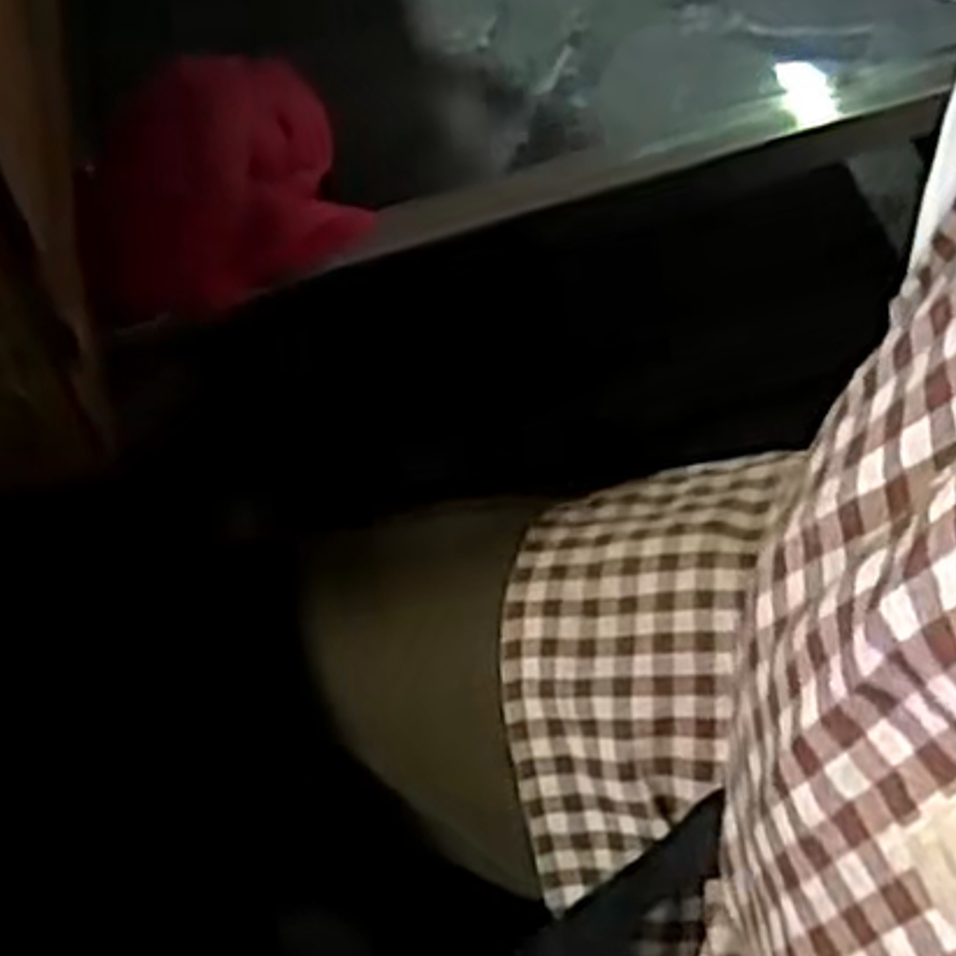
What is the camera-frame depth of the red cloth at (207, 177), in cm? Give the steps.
Opposite edges: (80, 217), (372, 219)
Real size parallel to the image plane ~ 13.6 cm
Size in pixels = sqrt((372 - 80)**2 + (219 - 217)**2) = 292 px
Focal length ~ 1550 px
Distance from the camera = focal length * real size / size in pixels = 1550 * 13.6 / 292 = 72.2 cm
